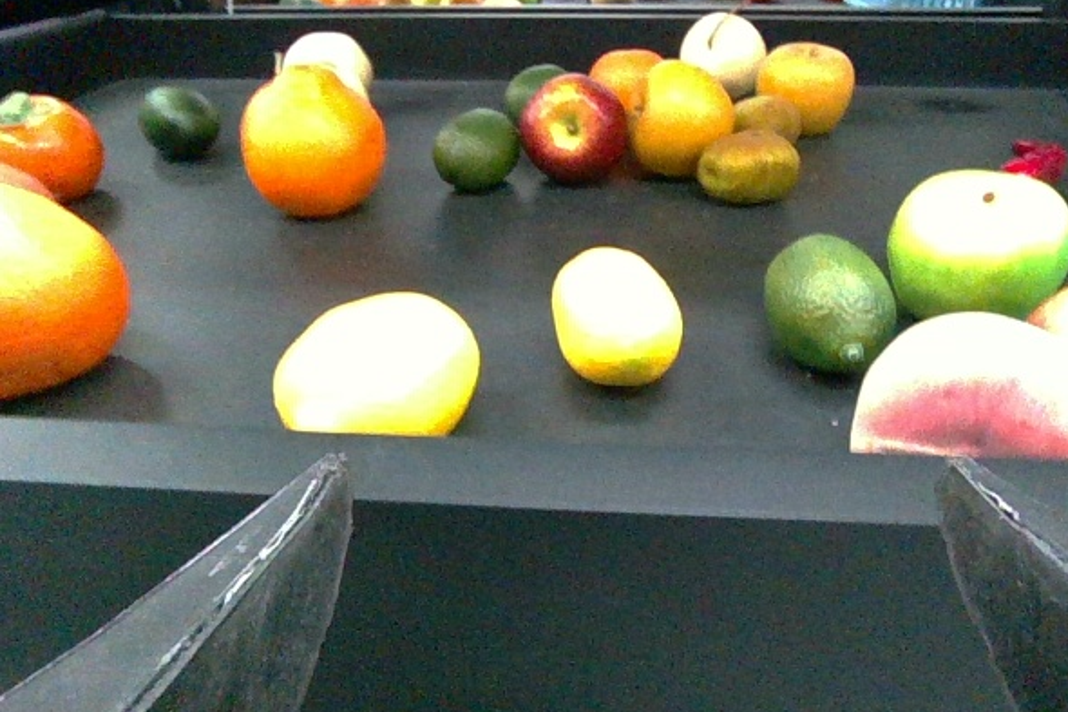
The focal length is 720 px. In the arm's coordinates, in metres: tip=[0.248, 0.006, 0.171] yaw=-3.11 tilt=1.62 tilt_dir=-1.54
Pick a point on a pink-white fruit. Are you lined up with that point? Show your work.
Pink-white fruit: at (980, 394)
Where the gripper would land if lowered vertically: below the picture
Offset right in the picture ≈ 0.116 m
Offset up in the picture ≈ 0.111 m
Picture right, in the arm's axes = (cos(yaw), sin(yaw)) = (cos(-3.11), sin(-3.11)) = (-1.000, -0.032)
Picture up, in the arm's axes = (-sin(yaw), cos(yaw)) = (0.032, -1.000)
Move = offset right * picture right + offset up * picture up = 0.116 * (-1.000, -0.032) + 0.111 * (0.032, -1.000) = (-0.112, -0.115) m
Target = tip + move = (0.248, 0.006) + (-0.112, -0.115) = (0.136, -0.109) m
Length of the move = sqrt((-0.112)^2 + (-0.115)^2) = 0.161 m
Lined up (within 0.02 m)? 0.161 >= 0.02, so no
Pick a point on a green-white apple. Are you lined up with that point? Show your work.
Green-white apple: at (980, 240)
Where the gripper would land if lowered vertically: below the picture
Offset right in the picture ≈ 0.179 m
Offset up in the picture ≈ 0.241 m
Picture right, in the arm's axes = (cos(yaw), sin(yaw)) = (cos(-3.11), sin(-3.11)) = (-1.000, -0.032)
Picture up, in the arm's axes = (-sin(yaw), cos(yaw)) = (0.032, -1.000)
Move = offset right * picture right + offset up * picture up = 0.179 * (-1.000, -0.032) + 0.241 * (0.032, -1.000) = (-0.171, -0.247) m
Target = tip + move = (0.248, 0.006) + (-0.171, -0.247) = (0.077, -0.241) m
Length of the move = sqrt((-0.171)^2 + (-0.247)^2) = 0.300 m
Lined up (within 0.02 m)? 0.300 >= 0.02, so no
